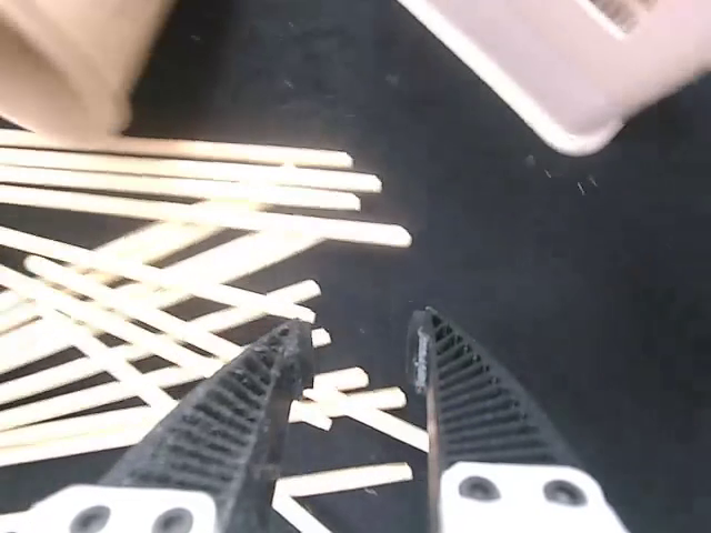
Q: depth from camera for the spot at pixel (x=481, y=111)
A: Roughly 7.6 in.
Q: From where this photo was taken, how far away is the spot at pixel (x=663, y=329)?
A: Looks like 7.6 in.
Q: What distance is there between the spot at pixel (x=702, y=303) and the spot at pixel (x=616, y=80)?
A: Close to 3.9 in.
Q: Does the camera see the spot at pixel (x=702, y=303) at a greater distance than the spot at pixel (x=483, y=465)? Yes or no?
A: Yes
